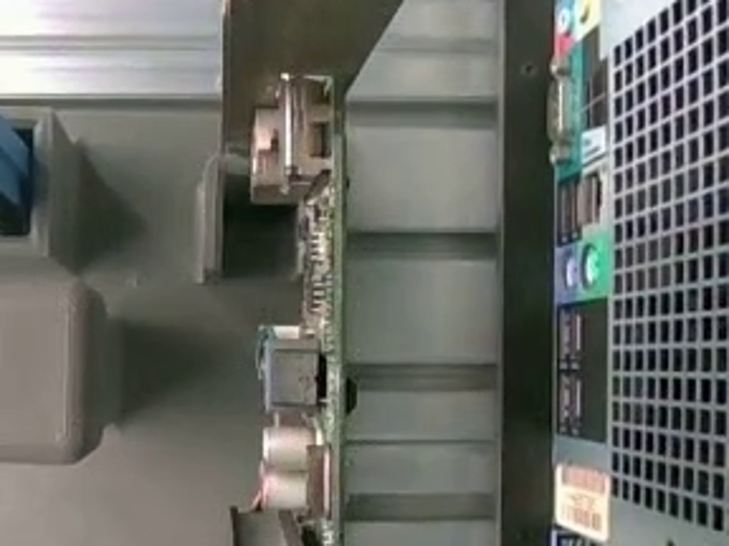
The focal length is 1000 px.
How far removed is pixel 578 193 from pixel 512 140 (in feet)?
0.10

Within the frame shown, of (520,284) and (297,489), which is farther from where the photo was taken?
(520,284)

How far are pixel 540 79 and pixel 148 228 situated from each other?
0.399ft

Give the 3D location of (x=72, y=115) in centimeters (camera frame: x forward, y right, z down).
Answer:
(29.7, -8.8, -4.8)

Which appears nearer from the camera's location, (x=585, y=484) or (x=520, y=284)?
(x=585, y=484)

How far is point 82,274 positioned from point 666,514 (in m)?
0.17

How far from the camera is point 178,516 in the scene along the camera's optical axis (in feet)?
0.95

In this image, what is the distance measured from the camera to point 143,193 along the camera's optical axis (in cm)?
29.7

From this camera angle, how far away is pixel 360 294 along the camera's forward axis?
30.7cm

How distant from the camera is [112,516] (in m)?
0.28

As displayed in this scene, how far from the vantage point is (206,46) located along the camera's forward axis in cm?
30.7

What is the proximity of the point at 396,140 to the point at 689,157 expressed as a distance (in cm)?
10.7

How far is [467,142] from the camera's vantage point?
0.32 m

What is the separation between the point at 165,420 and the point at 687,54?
6.61 inches

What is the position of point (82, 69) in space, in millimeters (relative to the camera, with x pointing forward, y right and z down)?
(300, -85, -61)

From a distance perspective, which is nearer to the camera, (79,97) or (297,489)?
(297,489)

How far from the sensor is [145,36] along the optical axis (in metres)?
0.30

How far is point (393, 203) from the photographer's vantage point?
1.018 feet

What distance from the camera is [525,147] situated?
0.30 m

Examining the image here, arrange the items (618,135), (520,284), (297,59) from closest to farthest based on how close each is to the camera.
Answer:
1. (297,59)
2. (618,135)
3. (520,284)

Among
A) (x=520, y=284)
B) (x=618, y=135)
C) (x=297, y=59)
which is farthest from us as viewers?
(x=520, y=284)

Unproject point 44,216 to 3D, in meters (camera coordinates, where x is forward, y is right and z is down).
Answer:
(0.252, -0.083, -0.015)

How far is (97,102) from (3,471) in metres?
0.12
